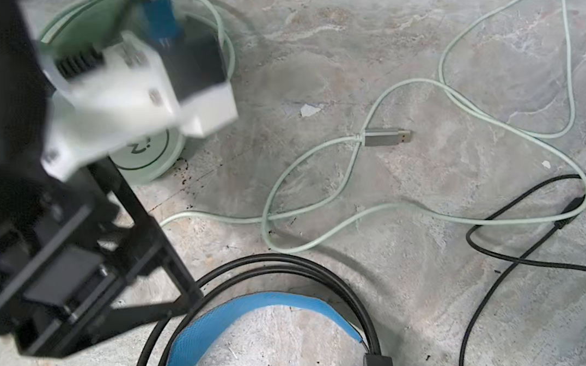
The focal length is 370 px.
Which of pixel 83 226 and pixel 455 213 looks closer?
pixel 83 226

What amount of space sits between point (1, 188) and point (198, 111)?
0.083 meters

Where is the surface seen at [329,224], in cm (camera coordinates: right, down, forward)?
(3.7, 3.7, 34.4)

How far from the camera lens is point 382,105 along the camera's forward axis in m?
0.386

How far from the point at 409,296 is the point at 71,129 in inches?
10.31

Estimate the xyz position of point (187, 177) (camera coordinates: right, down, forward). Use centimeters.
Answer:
(-9.9, -0.4, 38.5)

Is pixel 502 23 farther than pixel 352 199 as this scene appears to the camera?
Yes

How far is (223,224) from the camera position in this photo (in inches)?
14.18

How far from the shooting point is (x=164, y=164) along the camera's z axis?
37.1 cm

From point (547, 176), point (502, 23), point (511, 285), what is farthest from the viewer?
point (502, 23)

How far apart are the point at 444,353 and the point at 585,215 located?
18.6 centimetres

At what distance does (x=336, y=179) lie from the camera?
36.1 centimetres

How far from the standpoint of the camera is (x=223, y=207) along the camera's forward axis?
0.367 metres

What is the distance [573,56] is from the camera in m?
0.376

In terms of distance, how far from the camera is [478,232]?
318 millimetres

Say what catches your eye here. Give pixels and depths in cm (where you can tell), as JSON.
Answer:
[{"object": "ear cup", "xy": [148, 153]}, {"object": "blue inner headband", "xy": [263, 299], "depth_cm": 31.6}]

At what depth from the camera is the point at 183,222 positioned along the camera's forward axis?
367mm
